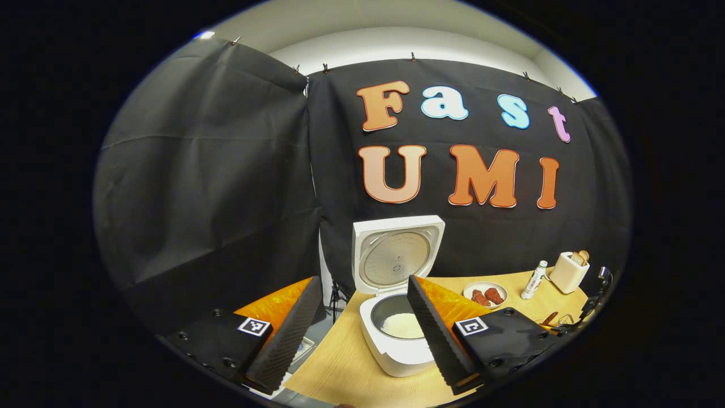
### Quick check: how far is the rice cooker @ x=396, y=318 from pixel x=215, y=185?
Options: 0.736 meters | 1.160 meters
0.736 meters

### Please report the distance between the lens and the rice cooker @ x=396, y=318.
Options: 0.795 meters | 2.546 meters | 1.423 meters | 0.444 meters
0.444 meters

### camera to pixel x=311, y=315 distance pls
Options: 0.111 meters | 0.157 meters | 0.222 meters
0.111 meters

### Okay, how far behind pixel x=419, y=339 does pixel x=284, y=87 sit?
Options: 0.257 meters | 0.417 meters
0.417 meters

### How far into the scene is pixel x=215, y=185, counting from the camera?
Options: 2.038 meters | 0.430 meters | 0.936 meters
0.430 meters

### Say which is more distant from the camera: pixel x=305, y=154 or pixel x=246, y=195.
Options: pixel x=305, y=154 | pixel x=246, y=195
pixel x=305, y=154

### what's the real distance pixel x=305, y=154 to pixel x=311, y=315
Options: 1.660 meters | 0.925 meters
0.925 meters

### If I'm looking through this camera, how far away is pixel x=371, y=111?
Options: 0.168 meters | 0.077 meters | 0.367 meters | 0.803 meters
0.803 meters

